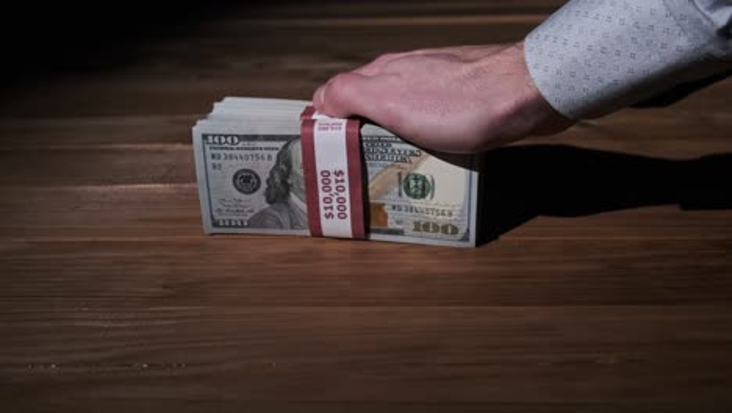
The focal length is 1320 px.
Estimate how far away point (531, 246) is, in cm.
72.4
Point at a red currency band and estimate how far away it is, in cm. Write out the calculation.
Pixel: (329, 175)
Edges: (326, 119), (340, 237)
Size in the image = sqrt((340 - 326)^2 + (237 - 119)^2) = 119 px
True size ≈ 6.4 cm
Distance = focal length * true size / size in the image = 1320 * 6.4 / 119 = 71.0 cm
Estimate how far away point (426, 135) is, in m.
0.687
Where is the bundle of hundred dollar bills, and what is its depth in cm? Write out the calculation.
Pixel: (280, 194)
Edges: (196, 154), (477, 204)
Size in the image = sqrt((477 - 196)^2 + (204 - 154)^2) = 285 px
True size ≈ 15.6 cm
Distance = focal length * true size / size in the image = 1320 * 15.6 / 285 = 72.3 cm
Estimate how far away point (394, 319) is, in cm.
66.1
